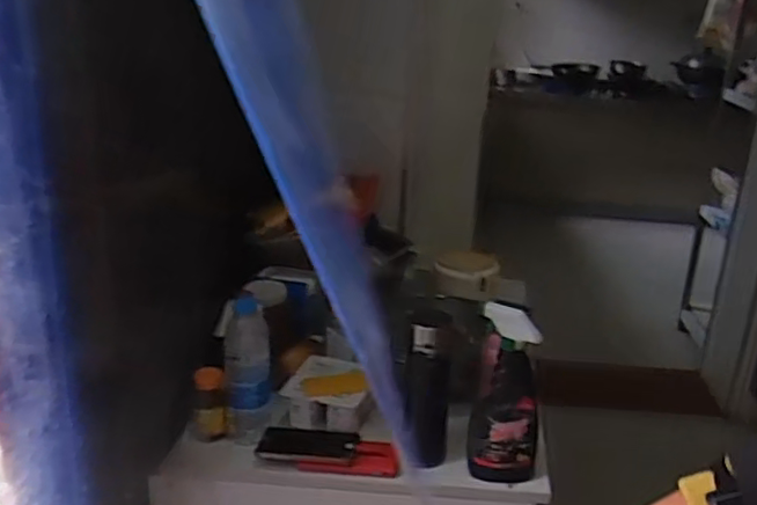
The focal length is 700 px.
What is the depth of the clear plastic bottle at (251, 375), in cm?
102.6
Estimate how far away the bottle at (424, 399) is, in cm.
98.0
